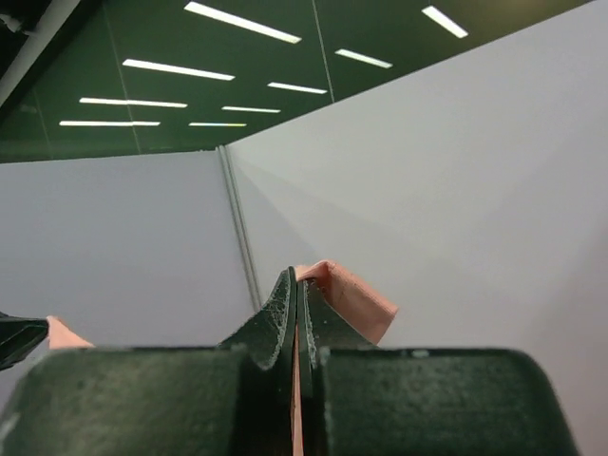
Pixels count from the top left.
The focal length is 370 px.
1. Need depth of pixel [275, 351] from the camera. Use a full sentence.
The depth of pixel [275, 351] is 7.4 cm.
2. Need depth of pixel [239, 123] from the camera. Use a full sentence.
The depth of pixel [239, 123] is 154.7 cm.
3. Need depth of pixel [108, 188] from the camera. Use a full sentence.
The depth of pixel [108, 188] is 99.3 cm.
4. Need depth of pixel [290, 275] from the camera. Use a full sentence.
The depth of pixel [290, 275] is 14.0 cm.
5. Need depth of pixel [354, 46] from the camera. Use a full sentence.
The depth of pixel [354, 46] is 104.8 cm.
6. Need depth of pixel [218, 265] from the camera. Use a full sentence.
The depth of pixel [218, 265] is 120.6 cm.
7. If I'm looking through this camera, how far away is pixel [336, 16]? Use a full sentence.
Along the camera's viewing axis, pixel [336, 16] is 106.2 cm out.
